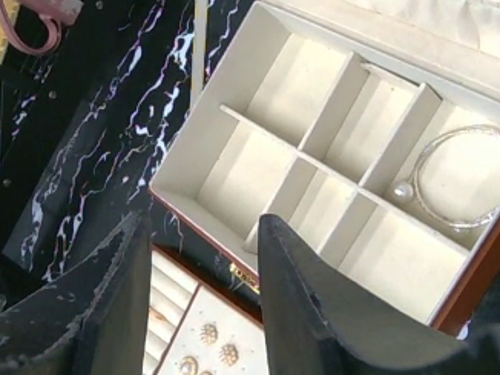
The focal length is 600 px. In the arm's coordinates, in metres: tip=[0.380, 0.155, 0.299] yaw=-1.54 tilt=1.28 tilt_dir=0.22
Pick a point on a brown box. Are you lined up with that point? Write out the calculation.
Brown box: at (404, 28)
Going straight down, the gripper lands at: (434, 300)
Offset right in the image ≈ 0.005 m (measured parallel to the ground, though from here the point appears left of the landing spot)
Offset up in the image ≈ 0.165 m
Image right, in the arm's axes = (cos(yaw), sin(yaw)) = (cos(-1.54), sin(-1.54)) = (0.031, -1.000)
Image up, in the arm's axes = (-sin(yaw), cos(yaw)) = (1.000, 0.031)
Move = offset right × image right + offset up × image up = 0.005 × (0.031, -1.000) + 0.165 × (1.000, 0.031) = (0.165, 0.000) m
Goal = tip + move = (0.380, 0.155) + (0.165, 0.000) = (0.545, 0.155) m
Distance to move = √(0.165² + 0.000²) = 0.165 m
Lined up (within 0.02 m)? 0.165 ≥ 0.02, so no
